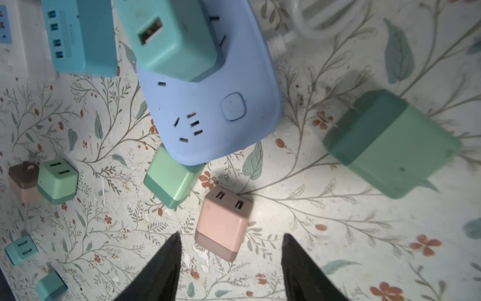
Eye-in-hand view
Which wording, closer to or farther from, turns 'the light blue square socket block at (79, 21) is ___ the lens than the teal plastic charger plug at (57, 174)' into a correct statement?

closer to

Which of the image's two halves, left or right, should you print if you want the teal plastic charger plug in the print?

left

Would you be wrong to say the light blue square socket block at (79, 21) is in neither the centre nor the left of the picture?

yes

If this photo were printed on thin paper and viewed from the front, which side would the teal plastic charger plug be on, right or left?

left

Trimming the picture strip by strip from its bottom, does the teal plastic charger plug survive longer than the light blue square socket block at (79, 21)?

no

